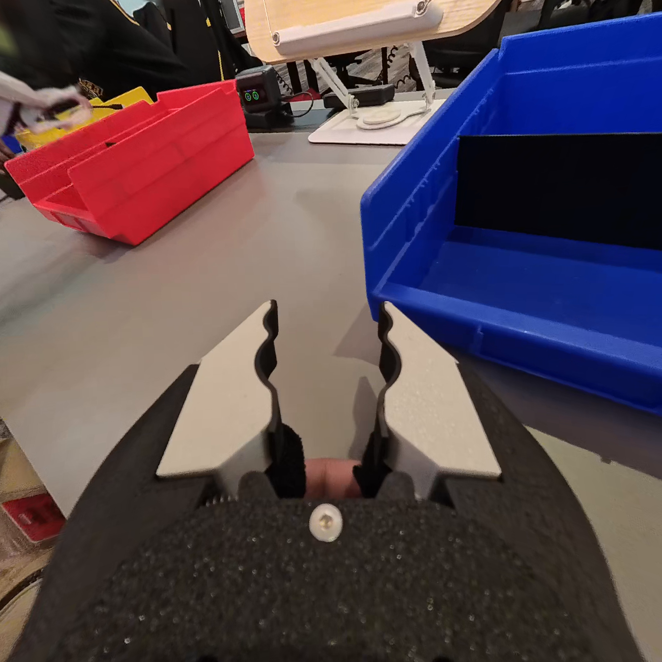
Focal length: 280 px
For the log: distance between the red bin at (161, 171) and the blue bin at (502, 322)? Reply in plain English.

Looks like 44.3 centimeters.

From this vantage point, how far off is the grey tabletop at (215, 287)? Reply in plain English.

It's 28.8 centimeters away.

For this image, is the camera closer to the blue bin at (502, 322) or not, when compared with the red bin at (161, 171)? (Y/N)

Y

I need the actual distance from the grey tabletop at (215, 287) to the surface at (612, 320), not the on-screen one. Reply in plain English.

About 32.1 centimeters apart.

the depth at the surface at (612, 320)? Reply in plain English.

Roughly 17.6 centimeters.

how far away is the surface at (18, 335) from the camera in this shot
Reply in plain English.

Depth: 30.9 centimeters.

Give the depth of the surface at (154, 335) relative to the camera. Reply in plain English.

About 26.1 centimeters from the camera.

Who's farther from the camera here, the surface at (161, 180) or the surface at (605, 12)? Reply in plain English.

The surface at (605, 12) is more distant.

